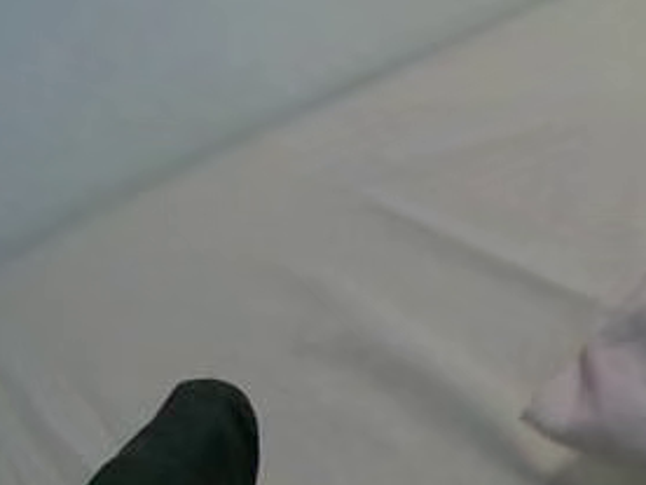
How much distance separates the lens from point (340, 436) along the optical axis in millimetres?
526

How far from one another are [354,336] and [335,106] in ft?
1.20

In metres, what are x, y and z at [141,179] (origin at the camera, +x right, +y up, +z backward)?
(-0.159, 0.053, -0.888)

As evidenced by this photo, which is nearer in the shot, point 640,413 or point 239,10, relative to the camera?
point 640,413

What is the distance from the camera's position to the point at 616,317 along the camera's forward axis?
0.36 metres

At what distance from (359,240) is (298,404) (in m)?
0.18

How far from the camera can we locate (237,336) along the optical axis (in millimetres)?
658

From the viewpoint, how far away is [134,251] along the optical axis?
83.0 centimetres

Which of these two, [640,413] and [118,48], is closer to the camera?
[640,413]

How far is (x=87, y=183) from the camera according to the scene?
2.863ft

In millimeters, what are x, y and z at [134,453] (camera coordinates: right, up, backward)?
(-17, -19, -88)

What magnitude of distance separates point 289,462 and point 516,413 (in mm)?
127

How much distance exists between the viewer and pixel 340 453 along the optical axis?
51.4 cm

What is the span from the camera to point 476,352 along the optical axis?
0.54 metres

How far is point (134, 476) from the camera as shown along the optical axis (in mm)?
84

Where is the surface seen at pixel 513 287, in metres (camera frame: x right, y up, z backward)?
(0.116, -0.028, -0.586)

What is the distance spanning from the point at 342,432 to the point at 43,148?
1.460 ft

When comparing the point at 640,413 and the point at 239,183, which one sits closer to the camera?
the point at 640,413

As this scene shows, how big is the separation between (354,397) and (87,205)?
0.41 metres

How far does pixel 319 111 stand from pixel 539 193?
30.0 cm

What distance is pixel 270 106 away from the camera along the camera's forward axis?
910 millimetres
